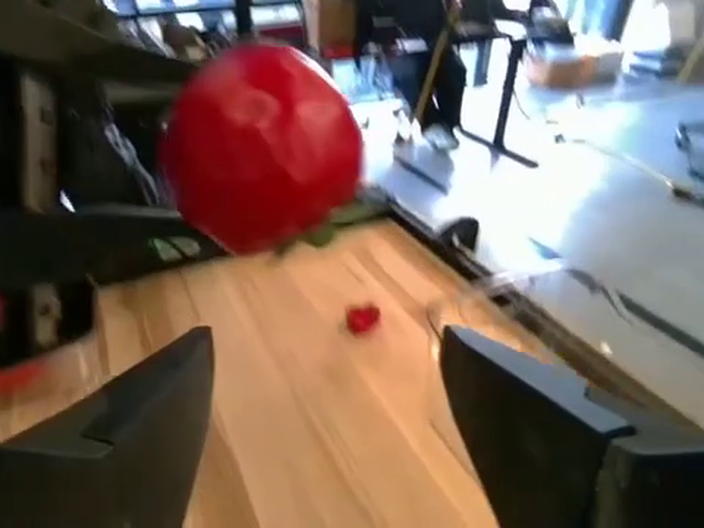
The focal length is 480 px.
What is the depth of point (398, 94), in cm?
303.1
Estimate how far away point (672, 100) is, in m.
4.012
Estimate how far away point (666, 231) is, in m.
2.282
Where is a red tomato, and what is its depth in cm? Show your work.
Position in the image: (261, 140)
Endpoints: (217, 58), (300, 234)
Size in the image = sqrt((300 - 217)**2 + (234 - 58)**2) = 195 px
Real size ~ 5.8 cm
Distance from the camera = focal length * real size / size in the image = 480 * 5.8 / 195 = 14.3 cm
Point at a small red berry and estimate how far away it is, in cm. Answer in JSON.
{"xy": [363, 316], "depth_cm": 49.3}
